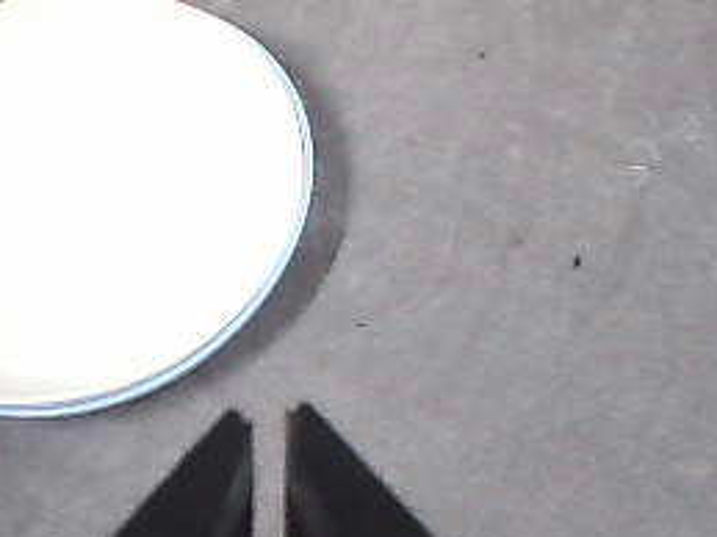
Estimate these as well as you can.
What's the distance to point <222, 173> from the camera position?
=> 50.4 cm
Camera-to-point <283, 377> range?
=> 47.2 cm
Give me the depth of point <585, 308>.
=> 47.1 cm
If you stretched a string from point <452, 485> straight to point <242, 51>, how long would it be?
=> 19.7 cm
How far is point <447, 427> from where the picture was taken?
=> 45.5 cm
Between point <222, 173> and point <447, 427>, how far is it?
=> 13.7 cm
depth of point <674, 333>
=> 46.3 cm
